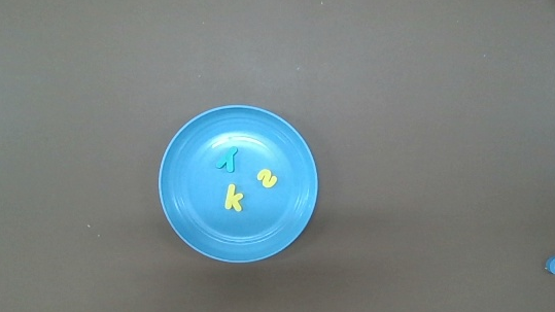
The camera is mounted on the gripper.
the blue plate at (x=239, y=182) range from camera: 515 millimetres
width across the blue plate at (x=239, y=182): 197 millimetres
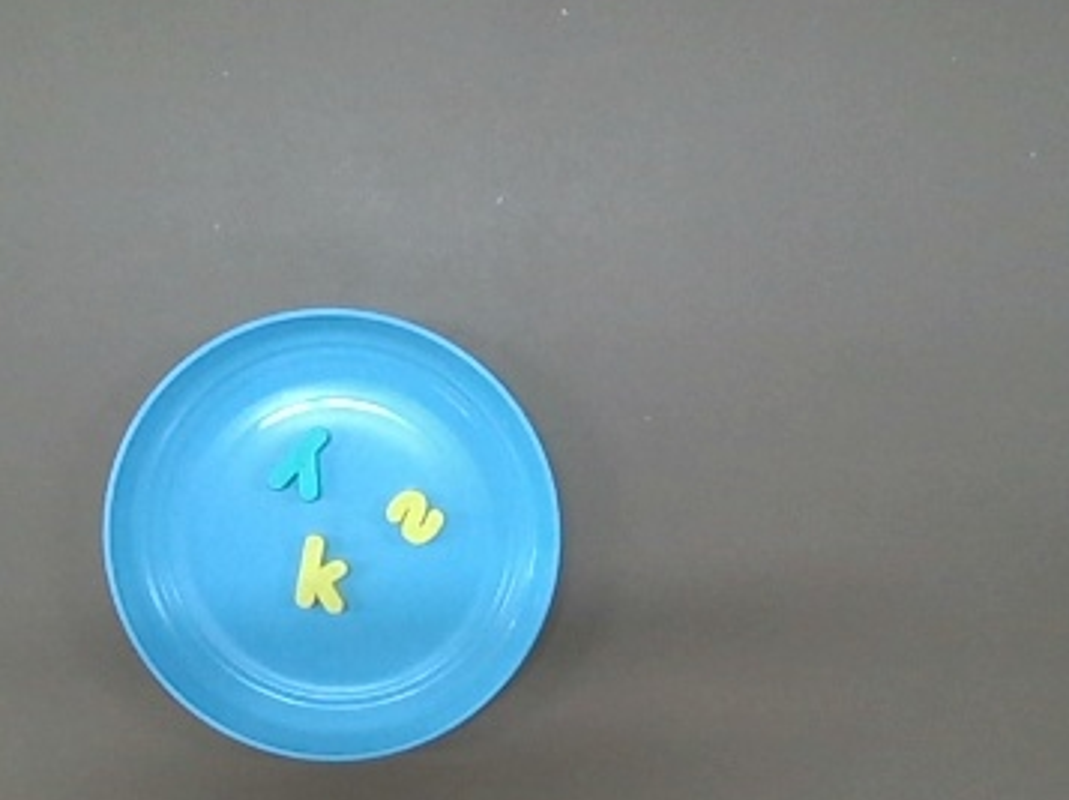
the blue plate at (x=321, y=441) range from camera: 514 millimetres
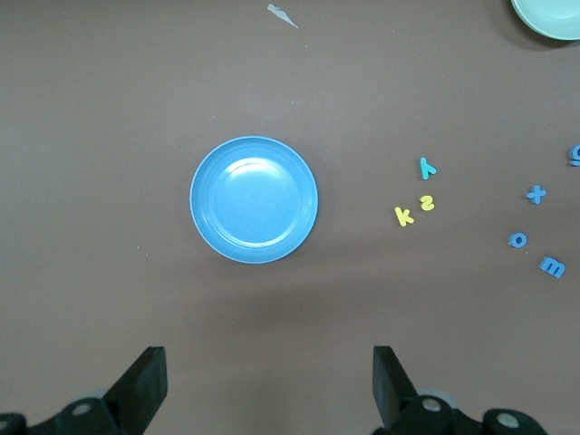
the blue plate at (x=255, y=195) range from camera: 560 millimetres
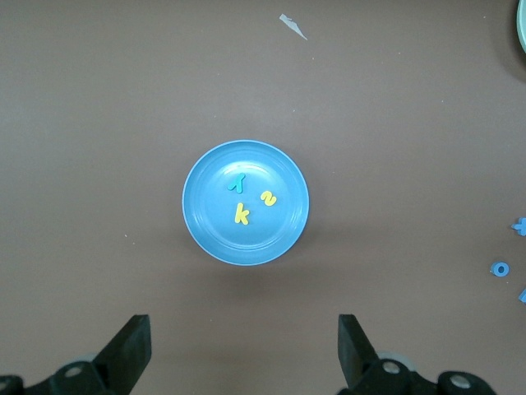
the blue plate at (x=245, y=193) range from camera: 514 millimetres
